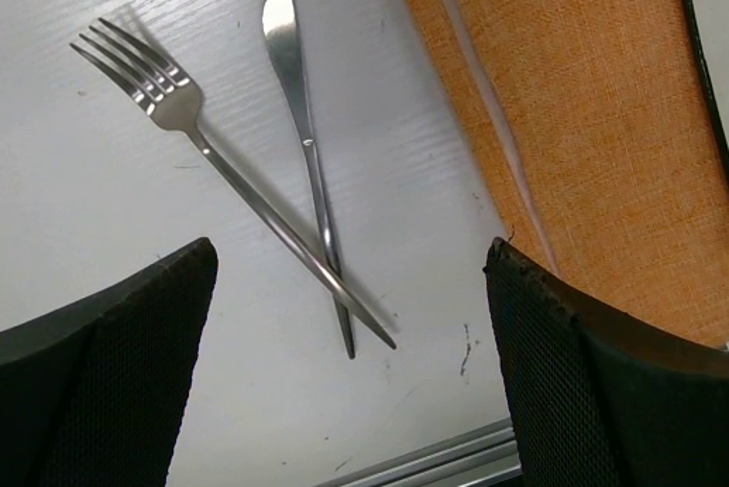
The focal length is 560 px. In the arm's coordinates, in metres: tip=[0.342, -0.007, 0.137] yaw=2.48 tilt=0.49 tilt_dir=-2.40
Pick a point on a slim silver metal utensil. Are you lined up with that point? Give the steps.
Slim silver metal utensil: at (279, 13)
Where the gripper would land: (336, 115)
Offset right in the image ≈ -0.024 m
Offset up in the image ≈ 0.049 m
Image right, in the arm's axes = (cos(yaw), sin(yaw)) = (cos(2.48), sin(2.48)) = (-0.789, 0.614)
Image up, in the arm's axes = (-sin(yaw), cos(yaw)) = (-0.614, -0.789)
Move = offset right × image right + offset up × image up = -0.024 × (-0.789, 0.614) + 0.049 × (-0.614, -0.789) = (-0.011, -0.053) m
Goal = tip + move = (0.342, -0.007) + (-0.011, -0.053) = (0.331, -0.060) m
Length of the move = √((-0.011)² + (-0.053)²) = 0.054 m
Lined up (within 0.02 m)? 0.054 ≥ 0.02, so no
